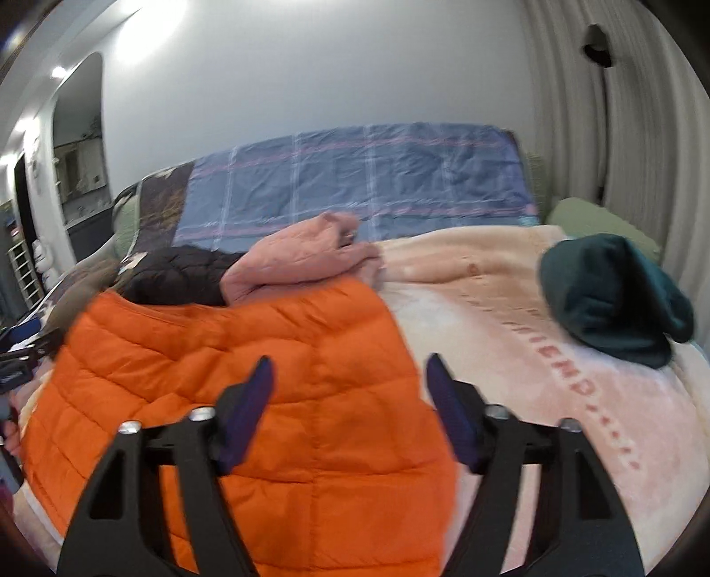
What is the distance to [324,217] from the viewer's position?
40.6 cm

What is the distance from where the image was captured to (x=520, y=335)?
28.6 cm

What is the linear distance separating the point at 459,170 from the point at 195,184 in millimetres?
1156

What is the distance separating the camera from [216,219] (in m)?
1.00

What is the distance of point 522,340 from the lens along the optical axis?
0.28m

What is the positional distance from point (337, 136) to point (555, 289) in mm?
1013

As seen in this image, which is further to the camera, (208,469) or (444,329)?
(444,329)

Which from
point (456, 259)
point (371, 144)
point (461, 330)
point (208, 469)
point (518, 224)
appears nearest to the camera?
point (208, 469)

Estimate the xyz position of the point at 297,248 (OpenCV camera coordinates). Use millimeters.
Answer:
(-82, -62, 379)

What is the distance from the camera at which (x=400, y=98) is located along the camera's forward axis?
98.2 cm

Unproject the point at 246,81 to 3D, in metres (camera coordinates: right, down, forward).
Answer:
(-0.526, -1.015, 0.948)

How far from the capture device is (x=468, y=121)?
3.303 ft

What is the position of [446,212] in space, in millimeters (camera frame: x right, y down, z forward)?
(335, -288, 924)

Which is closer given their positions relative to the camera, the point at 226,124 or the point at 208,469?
the point at 208,469

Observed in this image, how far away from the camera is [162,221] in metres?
1.06

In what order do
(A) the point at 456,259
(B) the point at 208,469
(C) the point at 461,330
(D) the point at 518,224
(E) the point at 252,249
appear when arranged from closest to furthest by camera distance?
(B) the point at 208,469 → (C) the point at 461,330 → (E) the point at 252,249 → (A) the point at 456,259 → (D) the point at 518,224

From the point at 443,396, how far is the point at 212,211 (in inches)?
46.48

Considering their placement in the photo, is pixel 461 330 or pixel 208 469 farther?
pixel 461 330

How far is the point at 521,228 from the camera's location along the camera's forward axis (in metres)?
0.60

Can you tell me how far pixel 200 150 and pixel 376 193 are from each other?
941 millimetres

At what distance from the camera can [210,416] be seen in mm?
68

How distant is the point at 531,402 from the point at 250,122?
1396mm

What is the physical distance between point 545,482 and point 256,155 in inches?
50.10
